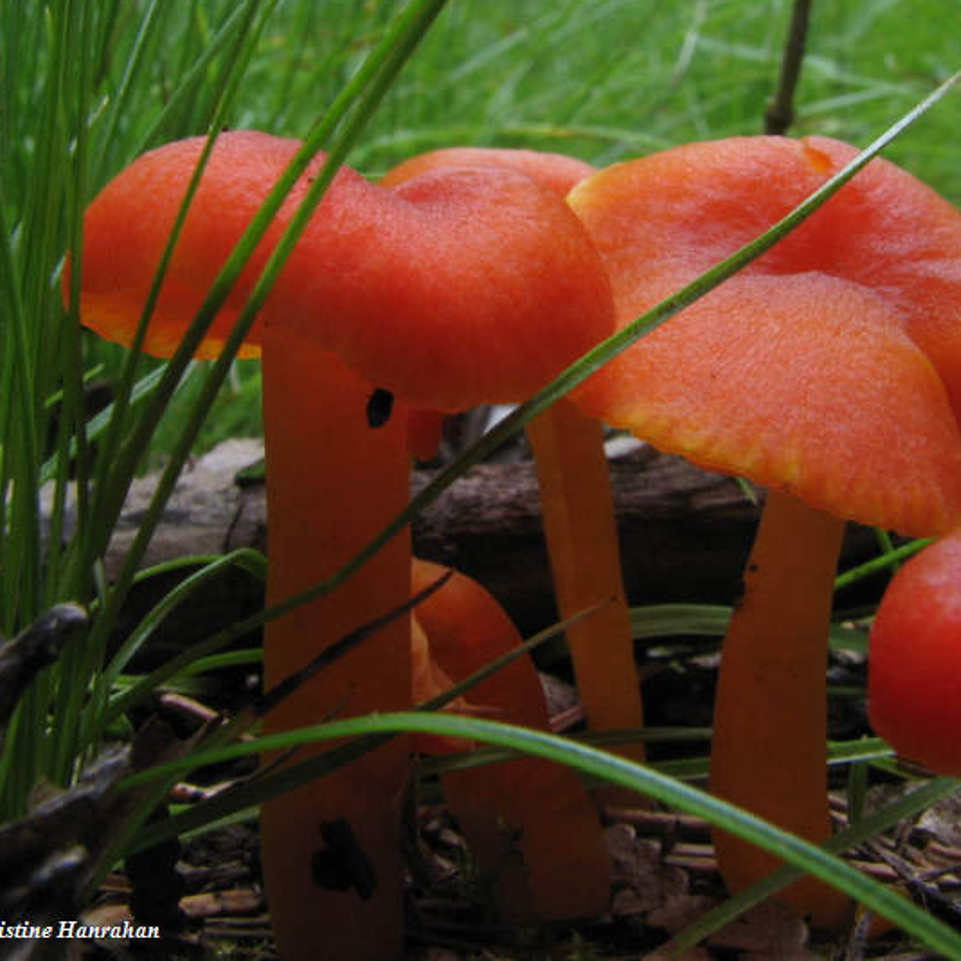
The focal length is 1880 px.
> Tell me the width of the orange stem at column 778, row 700 in the real world.
around 0.007 m
> Whats the length of the orange mushroom cap at column 360, row 269
around 0.031 m
> How long does the orange stem at column 778, row 700 measure from end to end?
around 0.028 m
> Say how far the orange mushroom cap at column 360, row 269 is from the orange stem at column 778, row 700.
around 0.043 m
